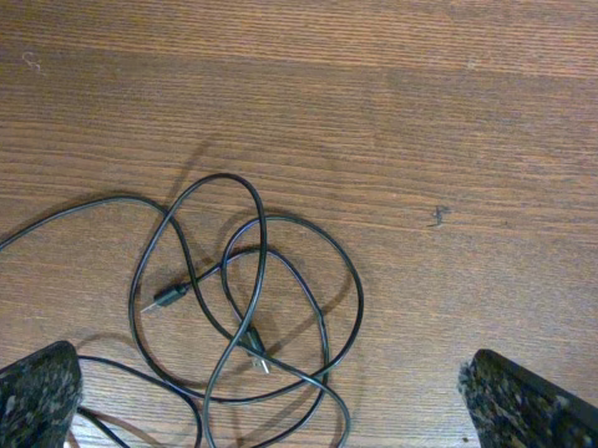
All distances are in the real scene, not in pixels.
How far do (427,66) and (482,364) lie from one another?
22.3cm

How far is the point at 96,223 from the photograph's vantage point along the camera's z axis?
0.269 m

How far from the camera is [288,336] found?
0.265 m

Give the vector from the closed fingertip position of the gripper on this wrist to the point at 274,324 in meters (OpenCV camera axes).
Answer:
(-0.011, 0.032, 0.171)

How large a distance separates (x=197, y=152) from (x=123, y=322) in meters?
0.125

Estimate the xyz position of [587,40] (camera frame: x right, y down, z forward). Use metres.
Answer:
(0.184, -0.118, 0.264)

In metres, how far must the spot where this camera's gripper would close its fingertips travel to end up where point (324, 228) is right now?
0.175

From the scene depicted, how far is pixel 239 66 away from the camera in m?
0.269

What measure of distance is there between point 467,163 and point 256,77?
0.149 m

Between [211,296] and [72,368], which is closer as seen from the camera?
[72,368]

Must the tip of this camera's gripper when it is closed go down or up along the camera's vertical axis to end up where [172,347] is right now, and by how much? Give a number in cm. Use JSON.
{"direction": "down", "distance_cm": 4.9}

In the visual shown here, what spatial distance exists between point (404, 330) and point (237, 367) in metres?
0.112

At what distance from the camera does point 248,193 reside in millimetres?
268

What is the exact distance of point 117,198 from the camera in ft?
0.878

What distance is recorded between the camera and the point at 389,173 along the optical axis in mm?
266

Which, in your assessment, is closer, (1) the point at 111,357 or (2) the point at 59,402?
(2) the point at 59,402

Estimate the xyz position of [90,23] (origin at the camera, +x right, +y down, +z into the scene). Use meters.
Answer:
(-0.144, -0.139, 0.272)

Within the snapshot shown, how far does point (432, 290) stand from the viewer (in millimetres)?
264

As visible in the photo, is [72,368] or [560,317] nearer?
[72,368]

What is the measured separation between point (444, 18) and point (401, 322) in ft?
0.658

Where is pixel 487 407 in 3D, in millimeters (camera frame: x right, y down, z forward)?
(41, 40, 90)

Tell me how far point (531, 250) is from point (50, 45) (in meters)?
0.351

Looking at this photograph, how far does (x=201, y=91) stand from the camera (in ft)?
0.884

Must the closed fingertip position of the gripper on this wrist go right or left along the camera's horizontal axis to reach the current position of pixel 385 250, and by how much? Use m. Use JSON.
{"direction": "right", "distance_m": 0.061}

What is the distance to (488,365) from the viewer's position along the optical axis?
9.1 centimetres
